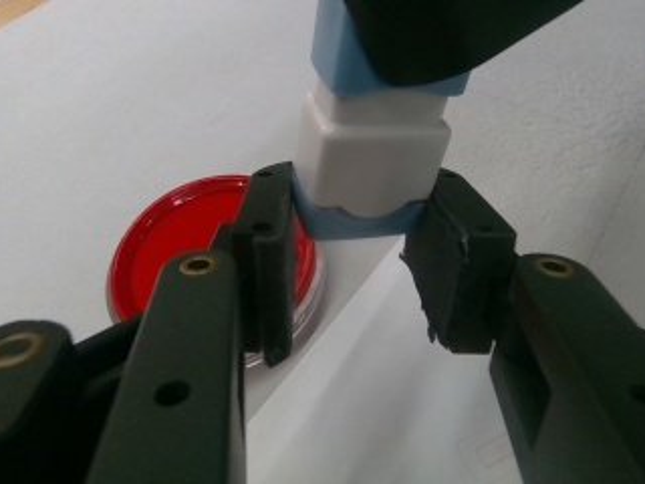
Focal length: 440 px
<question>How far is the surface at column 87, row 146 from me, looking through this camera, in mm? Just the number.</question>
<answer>224</answer>
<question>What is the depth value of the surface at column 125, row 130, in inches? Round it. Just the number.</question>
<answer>9</answer>
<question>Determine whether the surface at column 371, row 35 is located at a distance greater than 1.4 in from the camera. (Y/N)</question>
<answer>Y</answer>
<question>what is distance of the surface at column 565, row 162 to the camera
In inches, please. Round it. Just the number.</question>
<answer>7</answer>
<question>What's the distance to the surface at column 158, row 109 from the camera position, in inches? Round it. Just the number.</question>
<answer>9</answer>
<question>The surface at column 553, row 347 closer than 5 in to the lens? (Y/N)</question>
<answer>Y</answer>
